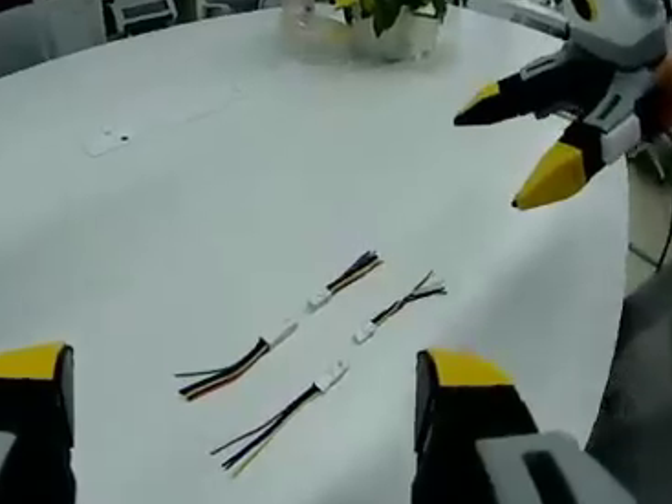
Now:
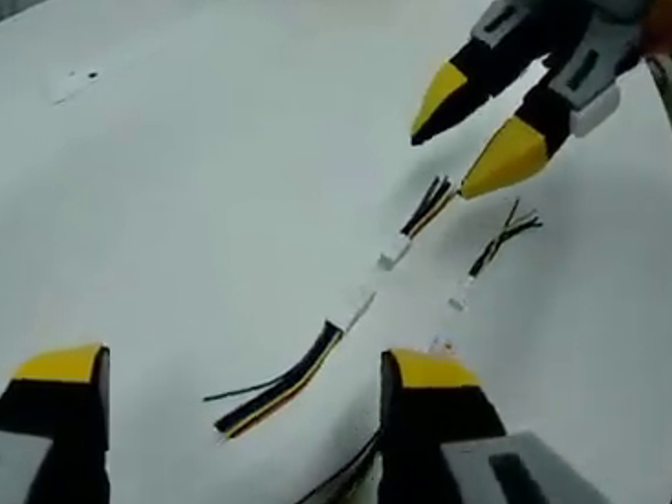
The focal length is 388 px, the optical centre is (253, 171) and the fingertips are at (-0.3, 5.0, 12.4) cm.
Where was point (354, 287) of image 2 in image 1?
[284, 318]
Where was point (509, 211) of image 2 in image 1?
[420, 280]
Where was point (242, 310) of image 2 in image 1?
[207, 326]
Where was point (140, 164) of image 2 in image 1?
[154, 215]
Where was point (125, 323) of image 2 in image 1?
[114, 338]
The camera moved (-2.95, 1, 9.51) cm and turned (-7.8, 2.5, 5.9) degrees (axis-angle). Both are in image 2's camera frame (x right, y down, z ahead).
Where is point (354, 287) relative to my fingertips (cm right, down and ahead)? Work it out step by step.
In image 1: (284, 318)
Lens distortion: small
Without the rotation = (284, 318) rotated by (7.8, -2.5, -5.9) degrees = (278, 257)
Disparity in x = 278 − 354 = -76 px
Pixels from centre = 278 − 253 = 25 px
Depth = (focal length × move right − pixels from centre × move ahead) / disparity = (388 × (-2.95) − 25 × 9.51) / (-76) = (-1144.6 − 237.75) / (-76) = -1382.35 / (-76) = 18.2 cm
Right of the camera ≈ 5.0 cm
Down from the camera ≈ 5.7 cm
From the fingertips = (right, down, depth) − fingertips = (5.0, 5.7, 18.2) − (-0.3, 5.0, 12.4) = (5.3, 0.7, 5.8) cm
Would the fingertips close on that exact spot? no
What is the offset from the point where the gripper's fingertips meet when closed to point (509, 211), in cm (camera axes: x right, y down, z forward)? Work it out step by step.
In image 1: (420, 280)
Lens distortion: too large to triangulate
Depth ≈ 20.4 cm
Right of the camera ≈ 16.1 cm
Down from the camera ≈ 2.5 cm
From the fingertips = (right, down, depth) − fingertips = (16.1, 2.5, 20.4) − (-0.3, 5.0, 12.4) = (16.4, -2.5, 8.0) cm
Would the fingertips close on that exact spot? no
